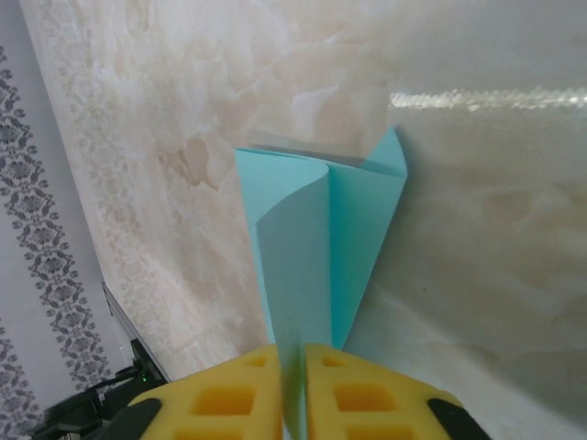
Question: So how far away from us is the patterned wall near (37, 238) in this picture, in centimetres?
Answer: 62.0 centimetres

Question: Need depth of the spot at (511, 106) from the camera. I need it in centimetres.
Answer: 6.8 centimetres

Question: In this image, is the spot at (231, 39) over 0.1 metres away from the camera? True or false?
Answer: true

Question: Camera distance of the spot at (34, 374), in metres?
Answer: 0.682 metres

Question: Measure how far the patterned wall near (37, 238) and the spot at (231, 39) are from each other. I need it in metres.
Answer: 0.652 metres

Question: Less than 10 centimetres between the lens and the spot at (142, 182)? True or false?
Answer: false

